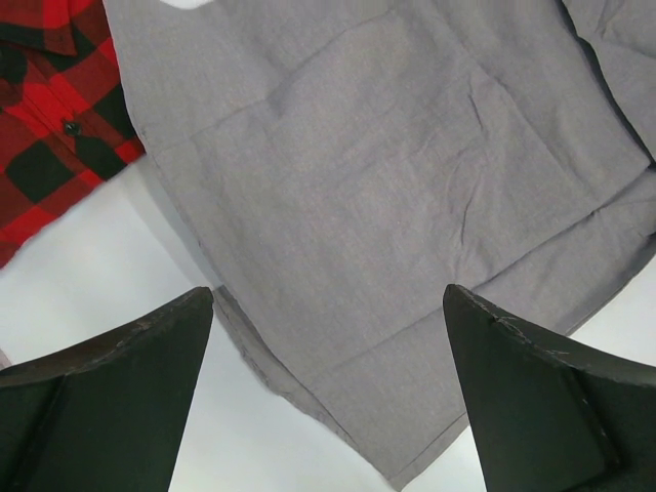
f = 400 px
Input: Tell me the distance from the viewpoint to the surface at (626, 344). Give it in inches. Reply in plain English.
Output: The surface at (626, 344) sits 14.0 inches from the camera.
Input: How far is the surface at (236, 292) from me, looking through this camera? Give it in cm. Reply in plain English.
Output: The estimated depth of the surface at (236, 292) from the camera is 34.4 centimetres.
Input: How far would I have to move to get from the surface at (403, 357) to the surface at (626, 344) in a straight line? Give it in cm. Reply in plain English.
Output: The actual distance between the surface at (403, 357) and the surface at (626, 344) is close to 20.3 centimetres.
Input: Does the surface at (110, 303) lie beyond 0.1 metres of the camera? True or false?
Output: True
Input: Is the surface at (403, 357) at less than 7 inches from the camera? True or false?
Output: False
